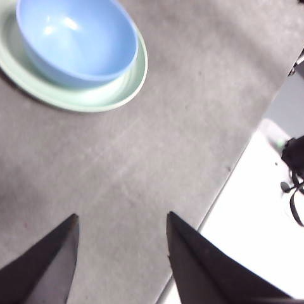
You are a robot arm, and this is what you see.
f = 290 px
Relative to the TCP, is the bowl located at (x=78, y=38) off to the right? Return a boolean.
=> false
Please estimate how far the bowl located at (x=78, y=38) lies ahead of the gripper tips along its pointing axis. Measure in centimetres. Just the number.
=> 30.5
